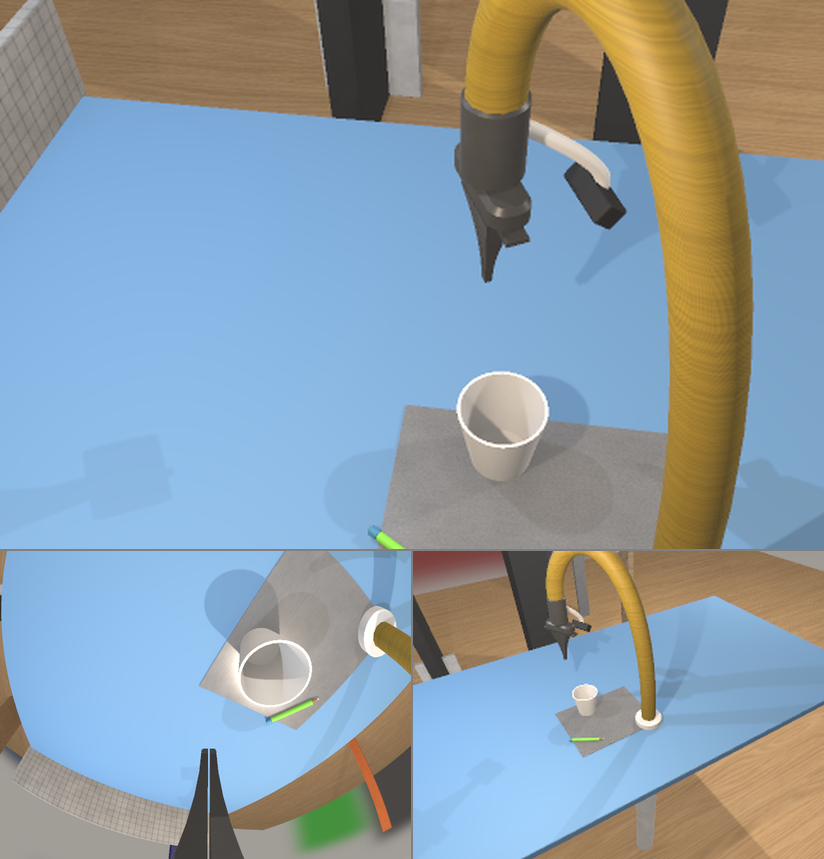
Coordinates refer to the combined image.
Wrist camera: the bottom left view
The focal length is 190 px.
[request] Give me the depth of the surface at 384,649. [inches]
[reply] around 7.2 inches
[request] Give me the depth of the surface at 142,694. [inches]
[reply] around 12.7 inches
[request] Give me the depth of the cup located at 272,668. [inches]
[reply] around 10.2 inches
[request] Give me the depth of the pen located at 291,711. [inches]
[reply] around 12.8 inches
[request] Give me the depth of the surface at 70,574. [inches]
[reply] around 7.0 inches
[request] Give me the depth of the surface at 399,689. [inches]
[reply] around 11.1 inches
